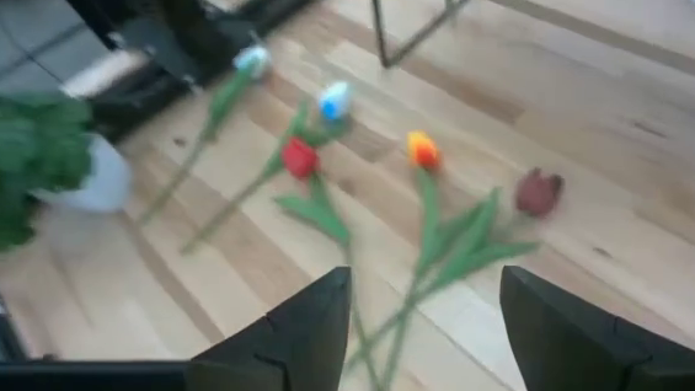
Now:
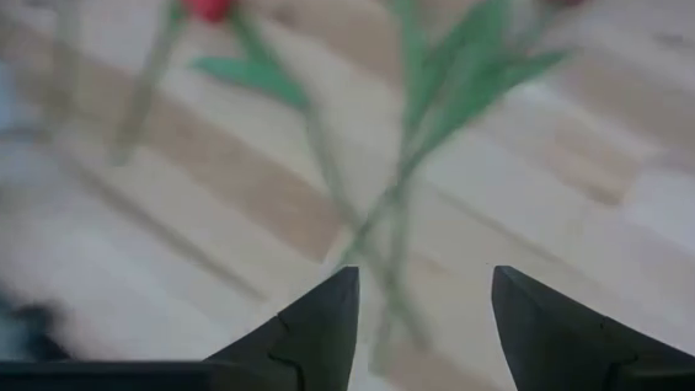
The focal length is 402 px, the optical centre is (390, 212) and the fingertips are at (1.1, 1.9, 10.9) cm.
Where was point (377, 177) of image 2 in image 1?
[387, 305]
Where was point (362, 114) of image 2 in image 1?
[386, 257]
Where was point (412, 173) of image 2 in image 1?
[415, 307]
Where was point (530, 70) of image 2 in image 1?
[509, 251]
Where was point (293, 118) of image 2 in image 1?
[334, 249]
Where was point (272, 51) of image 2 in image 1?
[333, 202]
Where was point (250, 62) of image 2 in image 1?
[315, 205]
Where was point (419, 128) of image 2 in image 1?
[426, 275]
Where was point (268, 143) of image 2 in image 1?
[310, 262]
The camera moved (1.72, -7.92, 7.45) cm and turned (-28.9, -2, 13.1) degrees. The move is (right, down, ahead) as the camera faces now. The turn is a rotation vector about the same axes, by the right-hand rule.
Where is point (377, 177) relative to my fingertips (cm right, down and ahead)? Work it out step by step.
Same point in image 1: (387, 305)
Lens distortion: small
Corrected for the turn = (387, 305) rotated by (28.9, 2, -13.1) degrees = (399, 96)
Shift in y = 96 − 177 = -81 px
Pixels from centre = 96 − 212 = -116 px
Depth = (focal length × move down − pixels from centre × move ahead) ÷ shift = (402 × (-7.92) − (-116) × 7.45) ÷ (-81) = (-3183.84 − (-864.2)) ÷ (-81) = -2319.64 ÷ (-81) = 28.6 cm
Right of the camera = (x − centre x) × depth ÷ focal length = (377 − 390) × 28.6 ÷ 402 = -0.9 cm
Down from the camera = (y − centre y) × depth ÷ focal length = (177 − 212) × 28.6 ÷ 402 = -2.5 cm
Offset = (right, down, depth) − fingertips = (-0.9, -2.5, 28.6) − (1.1, 1.9, 10.9) = (-2.0, -4.4, 17.7) cm
Is that point where the fingertips would close? no
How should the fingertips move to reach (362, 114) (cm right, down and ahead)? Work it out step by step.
Same point in image 1: (386, 257)
Lens distortion: small
Corrected for the turn = (386, 257) rotated by (28.9, 2, -13.1) degrees = (387, 45)
Shift in y = 45 − 114 = -69 px
Pixels from centre = 45 − 212 = -167 px
Depth = (focal length × move down − pixels from centre × move ahead) ÷ shift = (402 × (-7.92) − (-167) × 7.45) ÷ (-69) = (-3183.84 − (-1244.15)) ÷ (-69) = -1939.69 ÷ (-69) = 28.1 cm
Right of the camera = (x − centre x) × depth ÷ focal length = (362 − 390) × 28.1 ÷ 402 = -2.0 cm
Down from the camera = (y − centre y) × depth ÷ focal length = (114 − 212) × 28.1 ÷ 402 = -6.9 cm
Offset = (right, down, depth) − fingertips = (-2.0, -6.9, 28.1) − (1.1, 1.9, 10.9) = (-3.1, -8.8, 17.2) cm
Is that point where the fingertips would close? no
